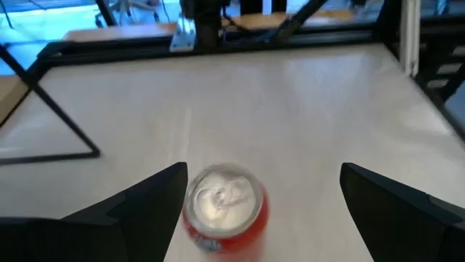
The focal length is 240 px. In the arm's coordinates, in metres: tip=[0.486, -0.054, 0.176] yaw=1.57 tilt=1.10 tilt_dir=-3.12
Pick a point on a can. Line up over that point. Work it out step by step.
Can: pixel (223, 207)
Going straight down, the gripper lands at: (254, 223)
Offset right in the image ≈ -0.021 m
Offset up in the image ≈ 0.010 m
Image right, in the arm's axes = (cos(yaw), sin(yaw)) = (cos(1.57), sin(1.57)) = (0.001, 1.000)
Image up, in the arm's axes = (-sin(yaw), cos(yaw)) = (-1.000, 0.001)
Move = offset right * image right + offset up * image up = -0.021 * (0.001, 1.000) + 0.010 * (-1.000, 0.001) = (-0.010, -0.021) m
Target = tip + move = (0.486, -0.054) + (-0.010, -0.021) = (0.476, -0.075) m
Length of the move = sqrt((-0.010)^2 + (-0.021)^2) = 0.023 m
Lined up already (within 0.02 m)? 0.023 >= 0.02, so no
